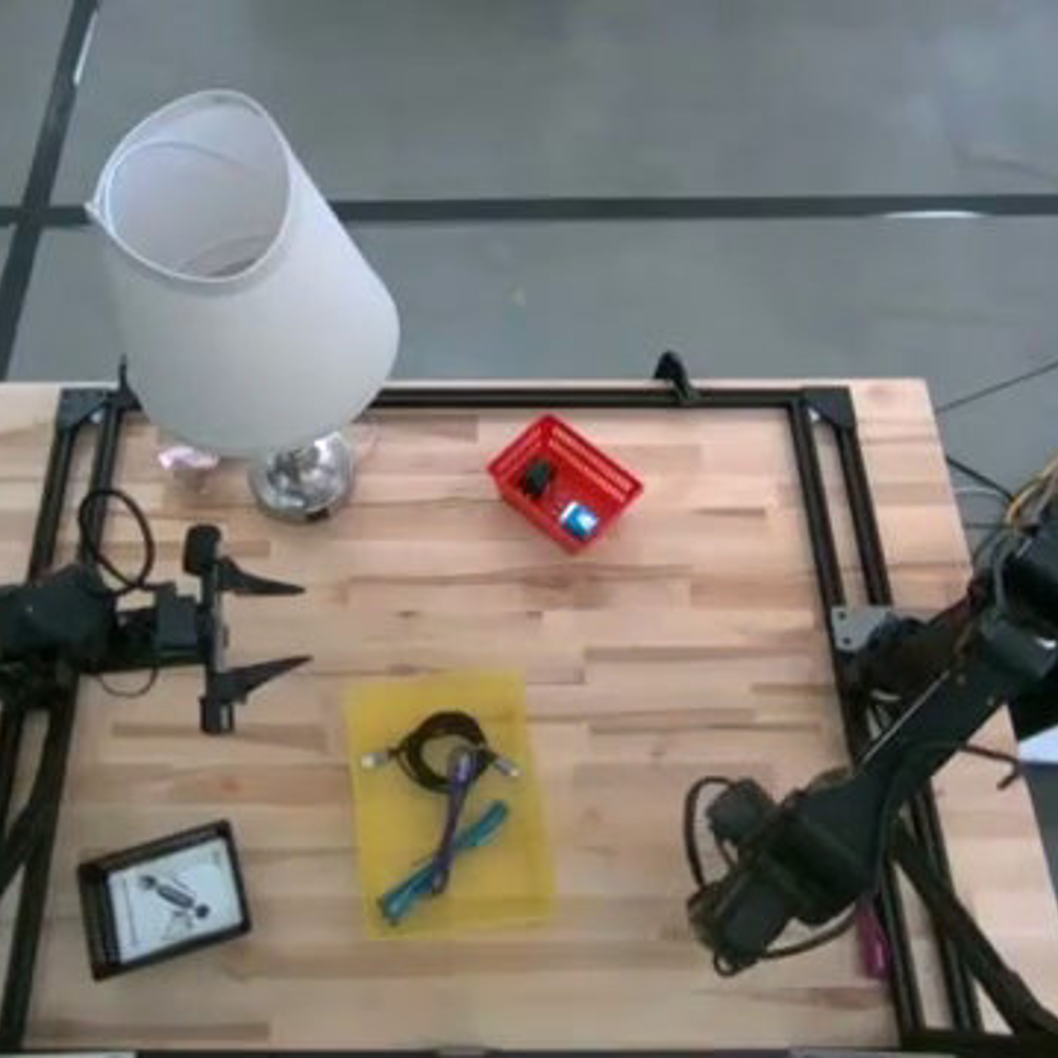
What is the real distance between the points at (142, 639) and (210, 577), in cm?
8.1
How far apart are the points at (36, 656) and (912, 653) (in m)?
0.79
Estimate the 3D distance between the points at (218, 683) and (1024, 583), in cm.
63.3
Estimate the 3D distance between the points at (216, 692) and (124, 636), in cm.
9.5
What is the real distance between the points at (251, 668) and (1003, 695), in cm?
57.7
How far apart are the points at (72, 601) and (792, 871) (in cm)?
59.8
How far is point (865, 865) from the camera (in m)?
0.66
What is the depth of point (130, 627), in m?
0.82
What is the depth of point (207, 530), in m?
0.83
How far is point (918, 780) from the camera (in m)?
0.65
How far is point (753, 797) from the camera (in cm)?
84.7
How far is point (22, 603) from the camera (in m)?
0.75
